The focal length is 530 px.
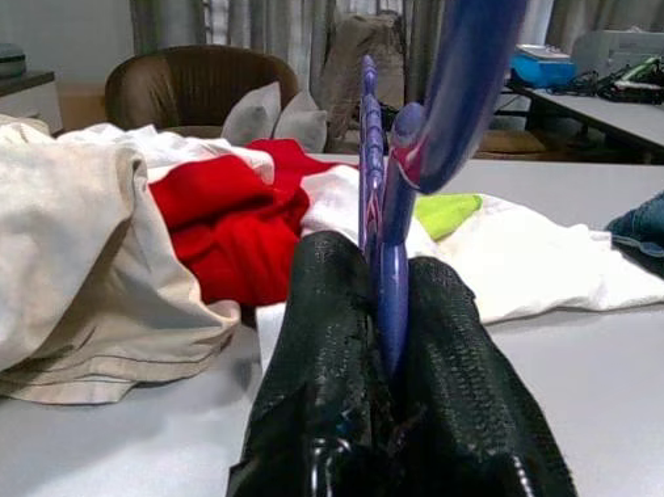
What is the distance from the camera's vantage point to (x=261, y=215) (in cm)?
40.4

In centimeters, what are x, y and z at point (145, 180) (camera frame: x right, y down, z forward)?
(-11.8, -4.3, 33.5)

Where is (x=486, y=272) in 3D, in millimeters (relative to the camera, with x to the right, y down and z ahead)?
(120, 18, 416)

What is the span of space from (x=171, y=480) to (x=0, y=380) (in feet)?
0.442

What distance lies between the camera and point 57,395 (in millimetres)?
322

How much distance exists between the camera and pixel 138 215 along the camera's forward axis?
0.329 meters

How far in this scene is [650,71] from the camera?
1.444m

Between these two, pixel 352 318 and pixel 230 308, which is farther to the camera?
pixel 230 308

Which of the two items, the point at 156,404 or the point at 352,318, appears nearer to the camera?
the point at 352,318

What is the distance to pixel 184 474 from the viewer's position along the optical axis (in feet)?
0.939

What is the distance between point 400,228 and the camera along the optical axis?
77mm

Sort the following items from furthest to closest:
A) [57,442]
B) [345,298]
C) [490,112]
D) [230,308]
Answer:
[230,308] > [57,442] > [345,298] > [490,112]

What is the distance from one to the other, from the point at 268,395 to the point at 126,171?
0.296m

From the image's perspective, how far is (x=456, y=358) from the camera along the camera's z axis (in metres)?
0.066

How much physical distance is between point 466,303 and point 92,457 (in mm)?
282

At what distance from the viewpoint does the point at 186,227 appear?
38.6cm

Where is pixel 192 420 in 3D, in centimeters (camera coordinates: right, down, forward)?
(-8.3, 10.2, 32.0)

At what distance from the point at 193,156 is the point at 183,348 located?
155 mm

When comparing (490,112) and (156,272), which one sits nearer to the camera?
(490,112)

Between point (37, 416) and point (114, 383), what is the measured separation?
0.145 feet

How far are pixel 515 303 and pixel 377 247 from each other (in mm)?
349

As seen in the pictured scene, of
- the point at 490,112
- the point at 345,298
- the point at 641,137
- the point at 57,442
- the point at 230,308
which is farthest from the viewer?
the point at 641,137

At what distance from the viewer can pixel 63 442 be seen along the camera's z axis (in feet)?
0.983
